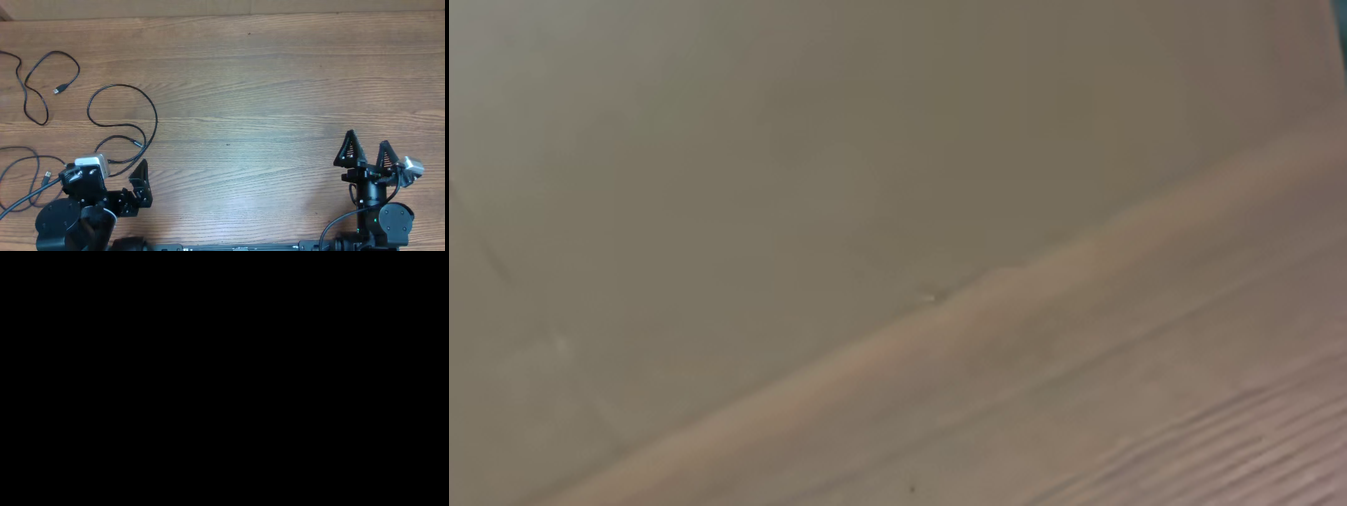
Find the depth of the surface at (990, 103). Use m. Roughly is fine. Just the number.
0.65
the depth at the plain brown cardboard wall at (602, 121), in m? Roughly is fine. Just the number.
0.58
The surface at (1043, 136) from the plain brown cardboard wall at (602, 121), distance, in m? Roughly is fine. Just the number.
0.34
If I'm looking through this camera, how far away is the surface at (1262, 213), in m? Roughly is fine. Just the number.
0.60
